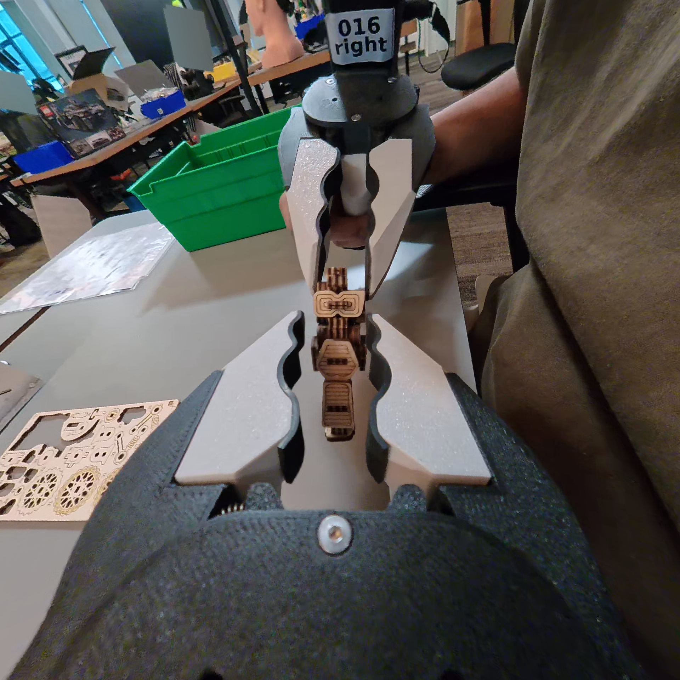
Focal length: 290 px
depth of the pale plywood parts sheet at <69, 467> ~229 mm
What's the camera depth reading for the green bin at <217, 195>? ~372 mm
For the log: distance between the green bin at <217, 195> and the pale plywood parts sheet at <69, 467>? ~329 mm
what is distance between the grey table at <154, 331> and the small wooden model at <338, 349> ~291 mm
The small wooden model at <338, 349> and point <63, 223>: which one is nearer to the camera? the small wooden model at <338, 349>
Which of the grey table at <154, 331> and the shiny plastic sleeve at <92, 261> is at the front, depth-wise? the grey table
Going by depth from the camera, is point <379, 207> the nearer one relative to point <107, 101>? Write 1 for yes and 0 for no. 1
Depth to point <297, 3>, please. ~1715 mm
